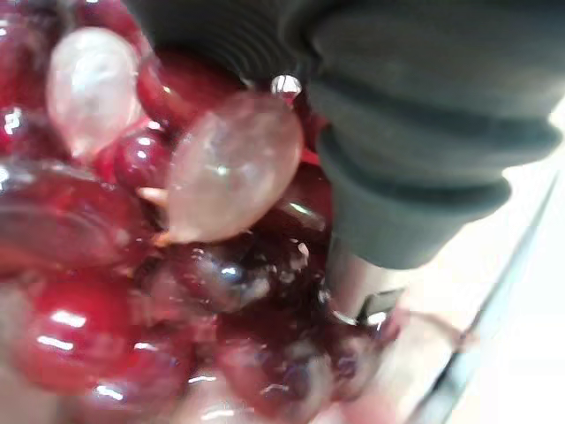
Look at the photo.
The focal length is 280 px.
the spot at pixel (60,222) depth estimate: 0.069 m
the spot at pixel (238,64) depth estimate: 0.068 m
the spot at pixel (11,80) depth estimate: 0.083 m
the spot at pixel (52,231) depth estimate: 0.069 m
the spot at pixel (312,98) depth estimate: 0.052 m
